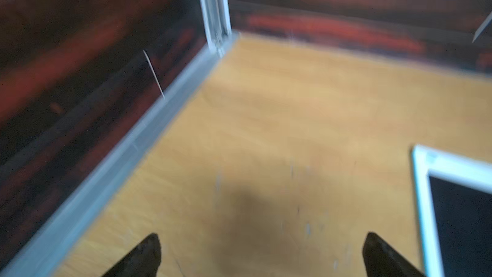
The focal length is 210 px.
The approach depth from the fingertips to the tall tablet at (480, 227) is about 6.6 centimeters.
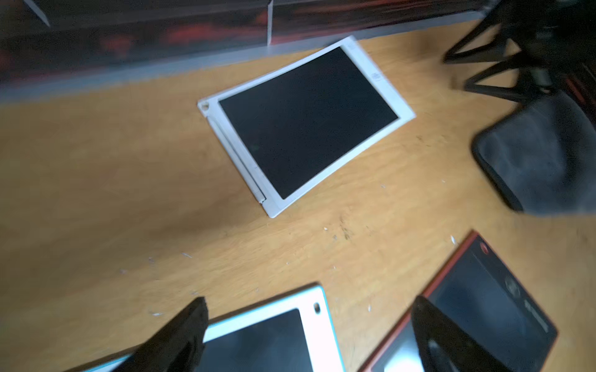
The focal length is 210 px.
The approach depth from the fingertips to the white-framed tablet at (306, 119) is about 21.8 centimeters.
